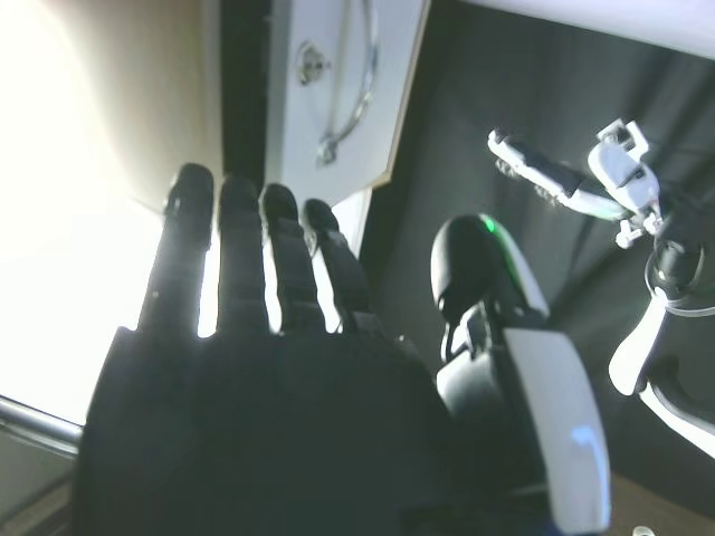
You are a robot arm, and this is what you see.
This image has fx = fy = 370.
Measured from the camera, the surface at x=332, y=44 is 21.1 cm away.
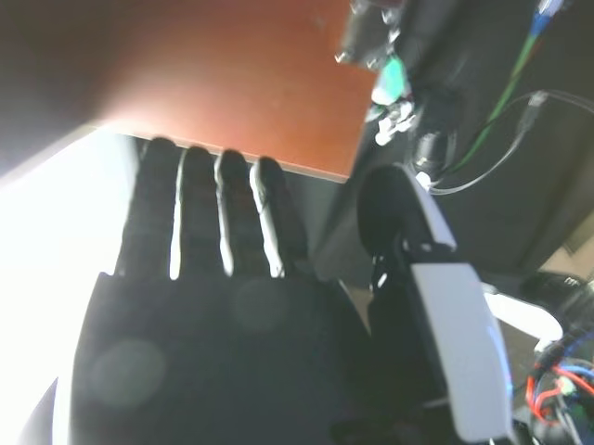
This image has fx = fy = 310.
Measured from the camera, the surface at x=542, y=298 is 43.2 cm away.
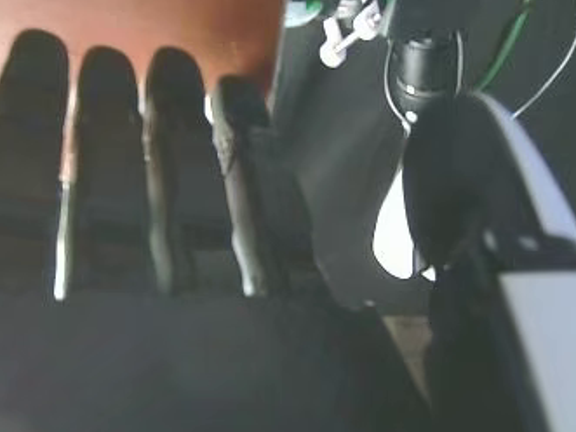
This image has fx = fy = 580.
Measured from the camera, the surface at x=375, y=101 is 88.0 cm away.
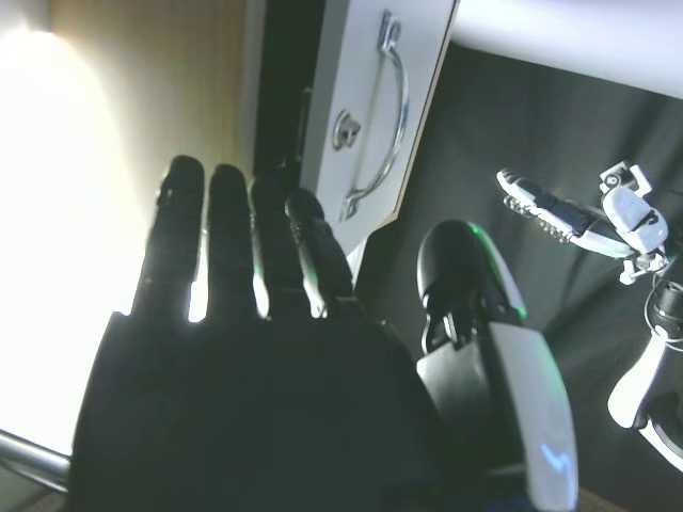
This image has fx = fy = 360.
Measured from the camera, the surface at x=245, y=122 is 18.1 cm away.
